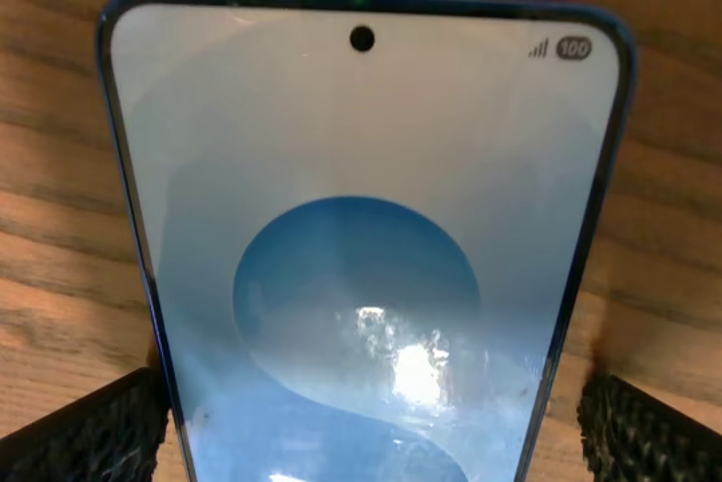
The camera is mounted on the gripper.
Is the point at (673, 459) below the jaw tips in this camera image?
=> Yes.
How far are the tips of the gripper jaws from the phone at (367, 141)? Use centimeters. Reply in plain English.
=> 5.6 cm in a straight line.
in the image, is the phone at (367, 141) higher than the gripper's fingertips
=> Yes.
